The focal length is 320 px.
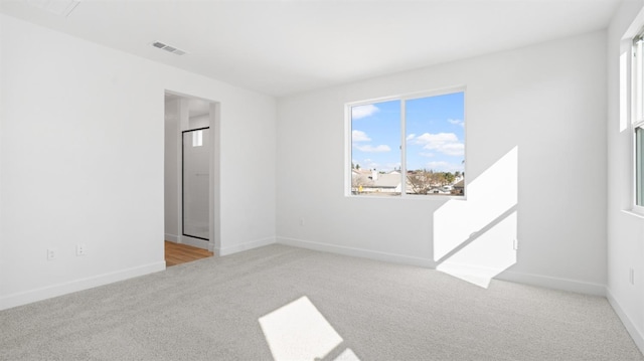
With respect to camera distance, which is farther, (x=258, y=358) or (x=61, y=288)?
(x=61, y=288)

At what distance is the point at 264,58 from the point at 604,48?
3422 millimetres

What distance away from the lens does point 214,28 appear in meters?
3.03

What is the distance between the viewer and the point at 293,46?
3451mm

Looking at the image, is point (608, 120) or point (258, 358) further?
point (608, 120)

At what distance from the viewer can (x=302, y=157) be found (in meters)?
5.28

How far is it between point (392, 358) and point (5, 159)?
348 cm

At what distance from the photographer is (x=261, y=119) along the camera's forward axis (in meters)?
5.34

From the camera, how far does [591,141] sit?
3119mm

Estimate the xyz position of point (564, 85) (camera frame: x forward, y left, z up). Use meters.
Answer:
(3.25, -2.42, 0.94)

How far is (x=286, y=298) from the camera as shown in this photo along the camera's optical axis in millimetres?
3025

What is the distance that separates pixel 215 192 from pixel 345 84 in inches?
97.2

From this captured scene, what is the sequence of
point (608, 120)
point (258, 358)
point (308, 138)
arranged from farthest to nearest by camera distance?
point (308, 138) > point (608, 120) > point (258, 358)

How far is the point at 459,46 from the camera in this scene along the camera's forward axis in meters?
3.44

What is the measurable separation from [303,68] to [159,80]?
5.74 feet

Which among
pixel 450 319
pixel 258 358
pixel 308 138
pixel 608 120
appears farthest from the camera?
pixel 308 138

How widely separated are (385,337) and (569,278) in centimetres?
222

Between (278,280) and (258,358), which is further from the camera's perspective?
(278,280)

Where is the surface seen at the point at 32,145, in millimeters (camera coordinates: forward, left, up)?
(2930, 2608, 318)

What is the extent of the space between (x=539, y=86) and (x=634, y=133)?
3.58ft

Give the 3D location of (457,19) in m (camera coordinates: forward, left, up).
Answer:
(2.87, -1.19, 1.42)

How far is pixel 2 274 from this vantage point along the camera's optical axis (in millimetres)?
2744

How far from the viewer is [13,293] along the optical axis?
9.17ft
